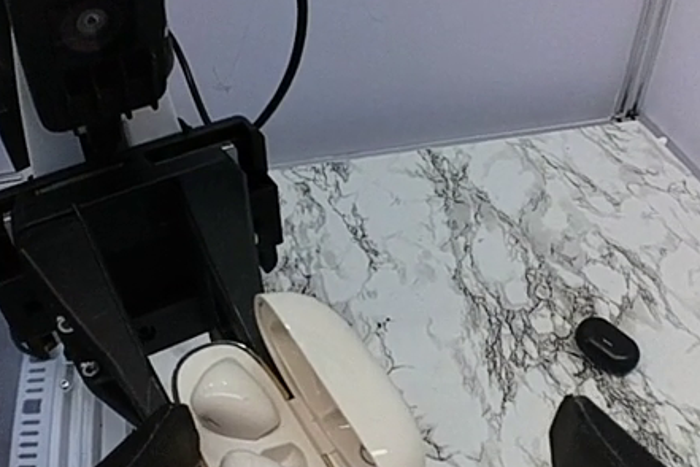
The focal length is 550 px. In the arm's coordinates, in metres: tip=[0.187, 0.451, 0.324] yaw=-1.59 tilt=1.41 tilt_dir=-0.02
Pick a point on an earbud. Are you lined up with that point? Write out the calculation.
Earbud: at (232, 405)
Going straight down, the gripper lands at: (378, 434)
Error right in the image ≈ -0.028 m
Error up in the image ≈ 0.004 m
Image right, in the arm's axes = (cos(yaw), sin(yaw)) = (cos(-1.59), sin(-1.59)) = (-0.019, -1.000)
Image up, in the arm's axes = (-sin(yaw), cos(yaw)) = (1.000, -0.019)
Move = error right × image right + error up × image up = -0.028 × (-0.019, -1.000) + 0.004 × (1.000, -0.019) = (0.005, 0.028) m
Target = tip + move = (0.187, 0.451) + (0.005, 0.028) = (0.192, 0.479) m
Distance to move = √(0.005² + 0.028²) = 0.028 m
Lined up (within 0.02 m)? 0.028 ≥ 0.02, so no
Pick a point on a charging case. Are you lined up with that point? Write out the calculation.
Charging case: at (348, 423)
Going straight down, the gripper lands at: (378, 434)
Error right in the image ≈ -0.006 m
Error up in the image ≈ -0.002 m
Image right, in the arm's axes = (cos(yaw), sin(yaw)) = (cos(-1.59), sin(-1.59)) = (-0.019, -1.000)
Image up, in the arm's axes = (-sin(yaw), cos(yaw)) = (1.000, -0.019)
Move = error right × image right + error up × image up = -0.006 × (-0.019, -1.000) + (-0.002) × (1.000, -0.019) = (-0.002, 0.006) m
Target = tip + move = (0.187, 0.451) + (-0.002, 0.006) = (0.185, 0.457) m
Distance to move = √((-0.002)² + 0.006²) = 0.006 m
Lined up (within 0.02 m)? 0.006 < 0.02, so yes
